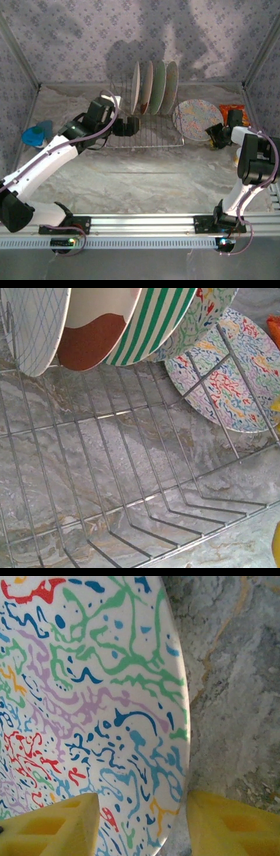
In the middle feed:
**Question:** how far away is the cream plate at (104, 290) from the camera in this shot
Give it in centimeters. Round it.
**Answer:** Roughly 27 cm.

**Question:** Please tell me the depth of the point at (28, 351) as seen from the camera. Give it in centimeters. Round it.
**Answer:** Roughly 31 cm.

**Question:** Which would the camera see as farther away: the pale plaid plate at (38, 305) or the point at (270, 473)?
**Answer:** The point at (270, 473).

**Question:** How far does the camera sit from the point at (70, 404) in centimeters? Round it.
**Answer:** Roughly 37 cm.

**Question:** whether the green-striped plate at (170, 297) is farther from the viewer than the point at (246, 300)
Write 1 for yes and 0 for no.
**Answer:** 0

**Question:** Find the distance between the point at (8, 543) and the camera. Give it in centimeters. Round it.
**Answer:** Roughly 28 cm.

